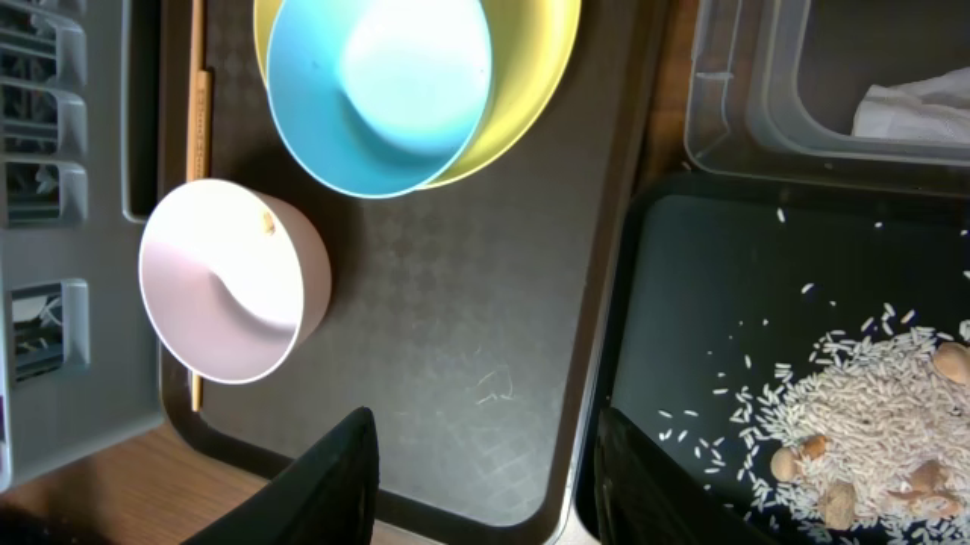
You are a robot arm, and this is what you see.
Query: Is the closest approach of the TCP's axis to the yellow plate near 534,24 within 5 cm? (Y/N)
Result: N
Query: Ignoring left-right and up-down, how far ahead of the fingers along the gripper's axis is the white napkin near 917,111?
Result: 13 cm
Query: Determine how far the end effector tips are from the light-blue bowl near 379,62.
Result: 24 cm
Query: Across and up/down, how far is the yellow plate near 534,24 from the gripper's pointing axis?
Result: 3 cm to the right, 8 cm up
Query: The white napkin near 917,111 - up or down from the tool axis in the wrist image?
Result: Up
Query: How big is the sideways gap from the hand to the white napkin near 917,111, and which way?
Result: 17 cm to the right
